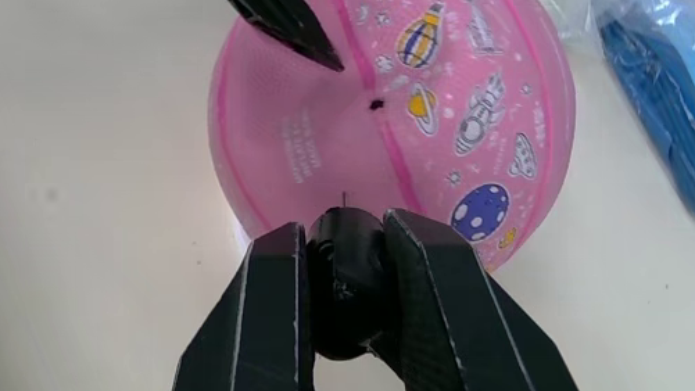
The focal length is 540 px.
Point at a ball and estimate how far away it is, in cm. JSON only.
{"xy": [444, 122], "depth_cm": 19.4}
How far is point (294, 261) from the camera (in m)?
0.08
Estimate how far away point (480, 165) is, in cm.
19.8
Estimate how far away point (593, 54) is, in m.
0.49
